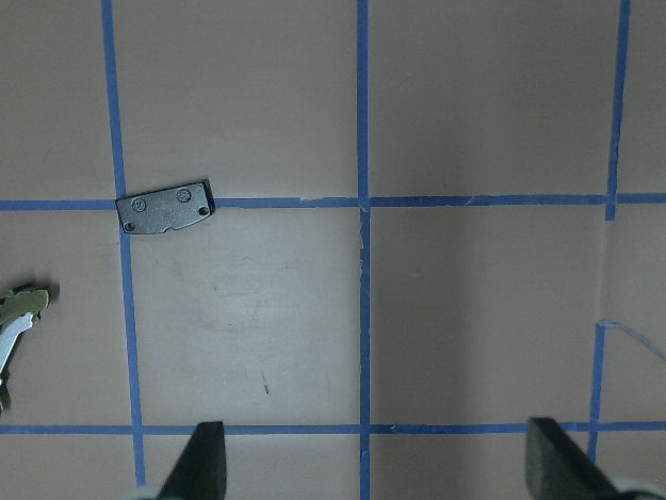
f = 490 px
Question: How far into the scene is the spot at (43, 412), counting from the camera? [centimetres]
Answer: roughly 52.1 centimetres

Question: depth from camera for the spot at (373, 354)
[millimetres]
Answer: roughly 508 millimetres

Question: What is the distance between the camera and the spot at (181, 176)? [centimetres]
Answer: roughly 48.4 centimetres

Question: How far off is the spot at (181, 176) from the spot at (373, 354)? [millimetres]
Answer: roughly 262 millimetres

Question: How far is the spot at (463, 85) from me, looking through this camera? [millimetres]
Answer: roughly 470 millimetres

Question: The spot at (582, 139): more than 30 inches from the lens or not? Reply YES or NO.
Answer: NO

